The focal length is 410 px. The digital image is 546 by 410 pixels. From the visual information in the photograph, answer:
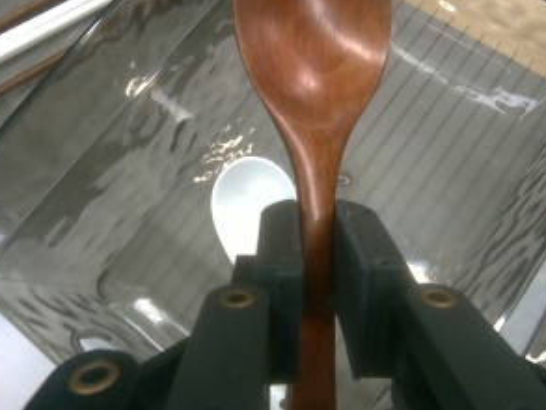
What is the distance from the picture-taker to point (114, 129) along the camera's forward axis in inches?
6.33

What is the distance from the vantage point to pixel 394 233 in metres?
0.21

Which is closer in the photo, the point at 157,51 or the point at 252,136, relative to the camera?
the point at 157,51

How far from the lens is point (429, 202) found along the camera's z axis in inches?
8.30

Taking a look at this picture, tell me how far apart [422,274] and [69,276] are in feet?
0.56

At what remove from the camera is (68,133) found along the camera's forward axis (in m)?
0.18

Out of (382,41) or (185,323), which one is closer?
(382,41)

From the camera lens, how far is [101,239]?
0.20 m

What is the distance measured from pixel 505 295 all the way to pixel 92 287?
0.19 metres

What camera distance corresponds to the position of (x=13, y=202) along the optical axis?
17.9 centimetres

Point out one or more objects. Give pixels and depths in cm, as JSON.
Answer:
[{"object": "wooden spoon", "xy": [313, 56], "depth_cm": 8.3}]

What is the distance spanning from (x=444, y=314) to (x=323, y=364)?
1.42 inches

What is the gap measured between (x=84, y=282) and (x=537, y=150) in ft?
0.81

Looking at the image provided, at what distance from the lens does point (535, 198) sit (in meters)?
0.17

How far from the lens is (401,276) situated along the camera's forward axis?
7.3cm

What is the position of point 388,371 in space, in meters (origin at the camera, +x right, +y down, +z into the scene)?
(0.022, 0.031, 0.075)

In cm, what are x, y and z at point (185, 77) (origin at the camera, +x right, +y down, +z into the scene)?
(-3.9, -5.7, 18.0)

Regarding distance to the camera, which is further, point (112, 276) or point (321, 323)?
point (112, 276)
